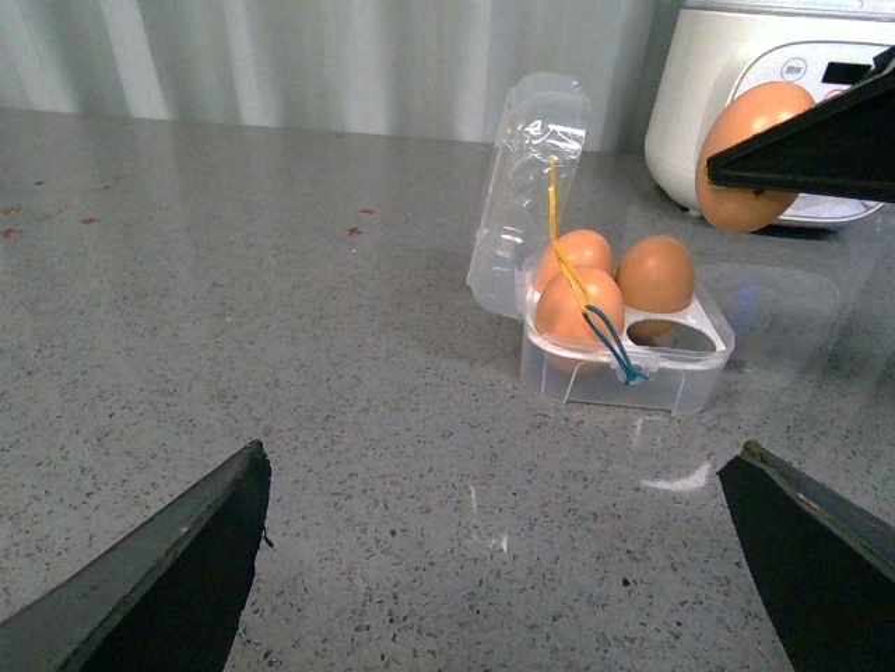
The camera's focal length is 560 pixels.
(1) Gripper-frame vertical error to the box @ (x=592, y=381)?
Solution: Down 7.3 cm
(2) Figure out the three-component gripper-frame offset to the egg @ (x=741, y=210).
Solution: Right 10.1 cm, up 0.9 cm and forward 12.6 cm
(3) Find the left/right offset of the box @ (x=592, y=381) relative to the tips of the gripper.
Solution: Right 5.8 cm
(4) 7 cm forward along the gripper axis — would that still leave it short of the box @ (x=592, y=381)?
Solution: Yep
